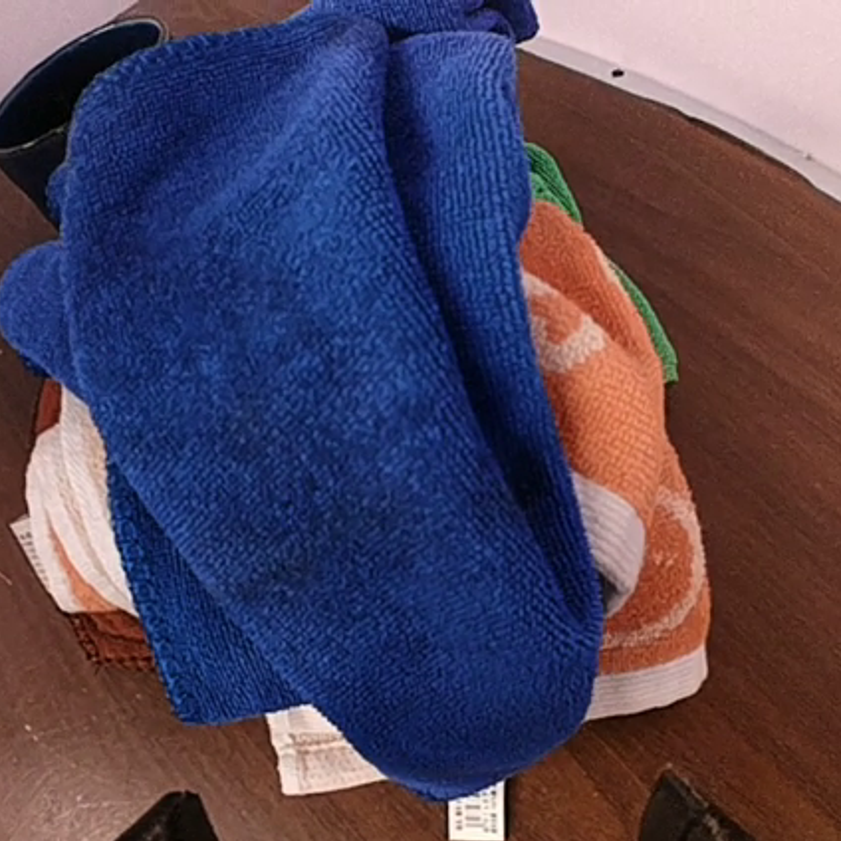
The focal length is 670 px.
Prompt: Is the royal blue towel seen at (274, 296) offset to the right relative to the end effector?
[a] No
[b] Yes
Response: a

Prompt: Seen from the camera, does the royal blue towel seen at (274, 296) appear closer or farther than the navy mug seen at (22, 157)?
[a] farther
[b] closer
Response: b

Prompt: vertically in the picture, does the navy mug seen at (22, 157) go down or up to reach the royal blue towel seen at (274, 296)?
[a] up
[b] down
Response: b

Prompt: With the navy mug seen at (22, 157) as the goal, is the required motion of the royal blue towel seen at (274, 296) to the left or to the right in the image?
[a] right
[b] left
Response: b

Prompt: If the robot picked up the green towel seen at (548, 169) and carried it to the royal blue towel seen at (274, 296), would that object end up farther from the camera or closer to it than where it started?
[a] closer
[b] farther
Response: a

